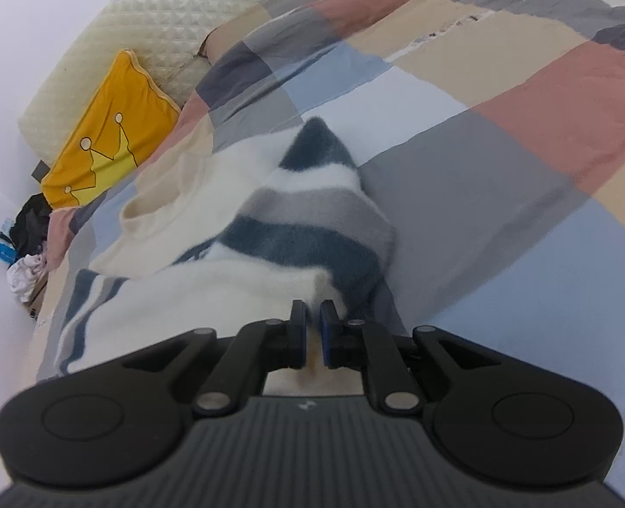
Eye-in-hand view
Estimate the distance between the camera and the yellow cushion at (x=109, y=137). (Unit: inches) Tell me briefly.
30.9in from the camera.
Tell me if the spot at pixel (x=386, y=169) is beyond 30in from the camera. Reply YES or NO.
NO
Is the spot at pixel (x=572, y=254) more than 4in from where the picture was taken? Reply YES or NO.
YES
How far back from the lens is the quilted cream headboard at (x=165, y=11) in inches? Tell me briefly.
Roughly 27.3in from the viewpoint.
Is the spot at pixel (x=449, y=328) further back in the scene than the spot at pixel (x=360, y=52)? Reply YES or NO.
NO
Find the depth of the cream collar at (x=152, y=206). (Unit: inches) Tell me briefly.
It's about 18.2in away.
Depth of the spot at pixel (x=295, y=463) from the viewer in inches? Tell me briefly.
Looks like 1.7in.
